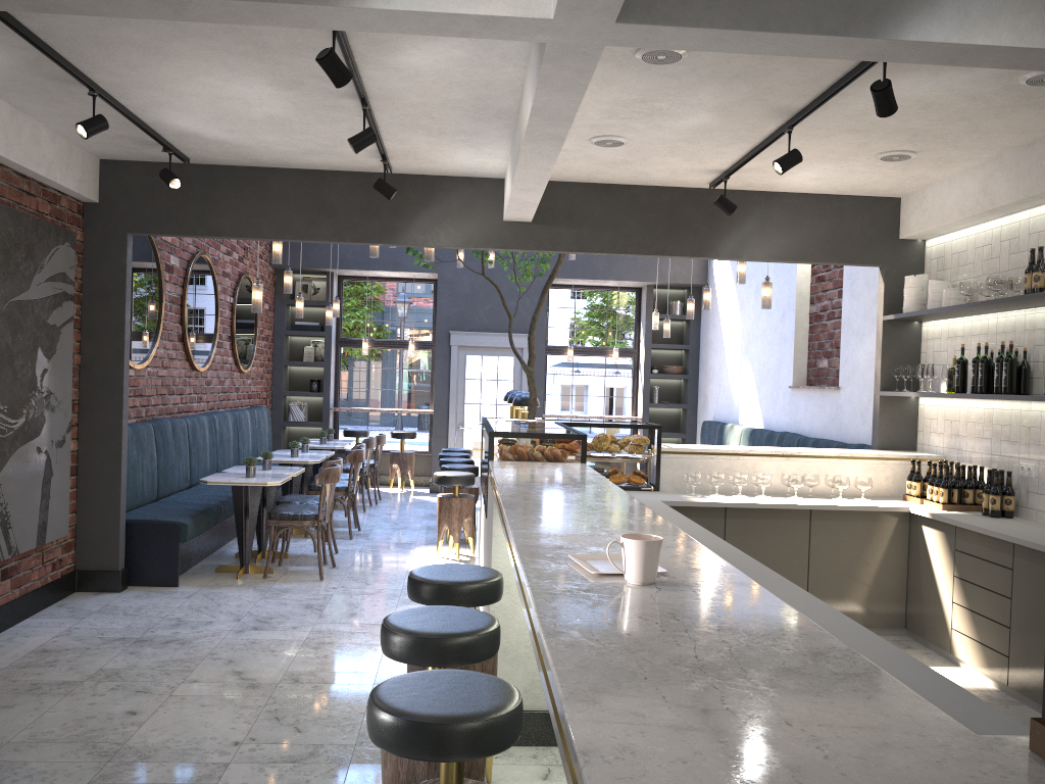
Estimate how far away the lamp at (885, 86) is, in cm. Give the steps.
Edge pixels: (883, 62), (895, 112)
True size ≈ 21.5 cm
Size in the image = sqrt((895 - 883)^2 + (112 - 62)^2) = 51 px
Focal length ≈ 900 px
Depth = focal length * true size / size in the image = 900 * 21.5 / 51 = 379.4 cm
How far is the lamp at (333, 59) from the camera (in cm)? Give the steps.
Edge pixels: (332, 31), (350, 81)
True size ≈ 21.1 cm
Size in the image = sqrt((350 - 332)^2 + (81 - 31)^2) = 53 px
Depth = focal length * true size / size in the image = 900 * 21.1 / 53 = 358.3 cm
